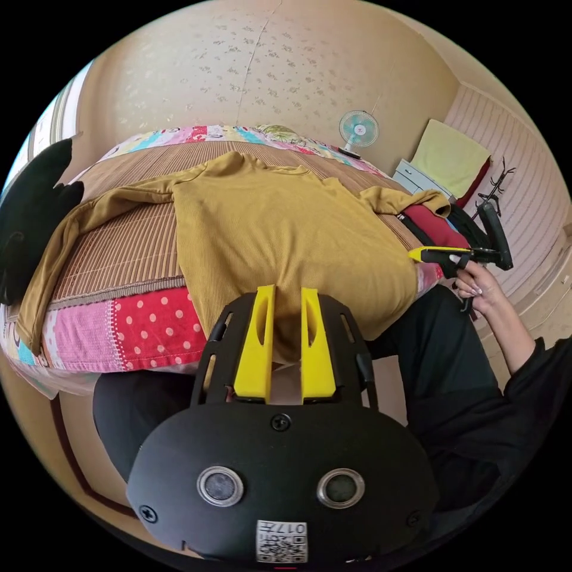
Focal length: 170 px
I'd like to know which is nearer the camera: the point at (x=304, y=258) or the point at (x=365, y=157).
A: the point at (x=304, y=258)
B: the point at (x=365, y=157)
A
The point at (x=427, y=271) closer than the point at (x=153, y=289)?
A: Yes
B: No
B
Order the point at (x=158, y=335) and the point at (x=269, y=162) by distance to the camera: which is closest?
A: the point at (x=158, y=335)
B: the point at (x=269, y=162)
A
Please determine how far apart the point at (x=427, y=271) and the point at (x=304, y=258) are.
A: 10 inches
B: 15 inches
B
If I drew a straight line from the point at (x=351, y=390) to the point at (x=153, y=289), how long would it be?
A: 14 inches
B: 8 inches
C: 4 inches
D: 26 inches
B
